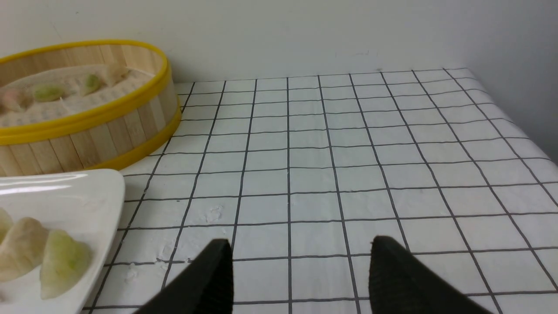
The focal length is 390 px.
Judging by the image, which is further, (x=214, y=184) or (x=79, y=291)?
(x=214, y=184)

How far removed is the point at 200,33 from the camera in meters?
0.55

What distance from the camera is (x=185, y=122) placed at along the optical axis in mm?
485

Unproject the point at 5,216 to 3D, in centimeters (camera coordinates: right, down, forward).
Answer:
(-21.3, 4.3, 30.6)

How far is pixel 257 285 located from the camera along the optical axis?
28.1cm

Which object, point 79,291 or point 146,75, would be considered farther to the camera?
point 146,75

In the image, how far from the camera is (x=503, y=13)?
21.23 inches

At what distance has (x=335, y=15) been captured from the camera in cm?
54.0

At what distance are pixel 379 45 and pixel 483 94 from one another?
0.15 meters

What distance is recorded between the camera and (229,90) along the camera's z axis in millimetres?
558

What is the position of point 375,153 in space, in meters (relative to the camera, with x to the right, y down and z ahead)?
(0.098, -0.008, 0.411)

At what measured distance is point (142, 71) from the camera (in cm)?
54.4

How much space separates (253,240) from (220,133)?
0.18 metres

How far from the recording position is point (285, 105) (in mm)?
512

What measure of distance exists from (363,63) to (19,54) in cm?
46.9

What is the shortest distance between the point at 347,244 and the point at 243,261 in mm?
82

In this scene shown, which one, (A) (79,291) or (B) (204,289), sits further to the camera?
(A) (79,291)
